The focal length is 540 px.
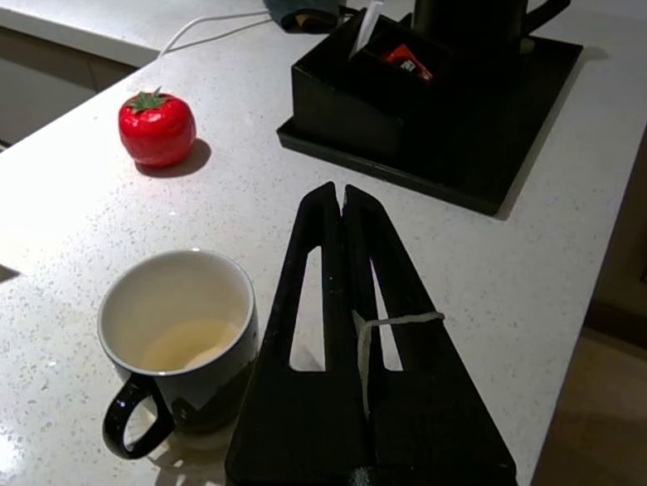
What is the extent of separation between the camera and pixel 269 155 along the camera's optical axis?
564mm

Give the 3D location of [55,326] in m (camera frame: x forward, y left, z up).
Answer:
(0.422, 0.214, -0.066)

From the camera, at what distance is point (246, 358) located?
1.060ft

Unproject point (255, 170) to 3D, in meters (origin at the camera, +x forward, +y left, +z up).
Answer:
(0.549, 0.071, 0.075)

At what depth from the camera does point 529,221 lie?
0.482 m

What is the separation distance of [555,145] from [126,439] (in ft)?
1.551

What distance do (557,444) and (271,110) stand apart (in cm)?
102.1

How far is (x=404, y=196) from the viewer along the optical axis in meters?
0.509

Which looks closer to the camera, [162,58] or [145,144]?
[145,144]

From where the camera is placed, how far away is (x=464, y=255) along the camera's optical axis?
458 millimetres

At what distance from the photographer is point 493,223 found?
483 millimetres

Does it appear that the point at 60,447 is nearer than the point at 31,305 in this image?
Yes

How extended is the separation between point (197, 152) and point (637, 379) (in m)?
1.243

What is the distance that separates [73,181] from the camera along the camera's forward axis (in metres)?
0.546

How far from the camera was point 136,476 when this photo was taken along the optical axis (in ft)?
1.113

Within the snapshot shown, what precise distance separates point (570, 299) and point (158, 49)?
614 mm

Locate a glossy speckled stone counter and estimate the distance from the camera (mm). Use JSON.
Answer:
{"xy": [76, 175], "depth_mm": 553}

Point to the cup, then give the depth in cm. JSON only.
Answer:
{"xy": [179, 341], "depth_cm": 35.8}

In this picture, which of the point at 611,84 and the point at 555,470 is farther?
the point at 555,470
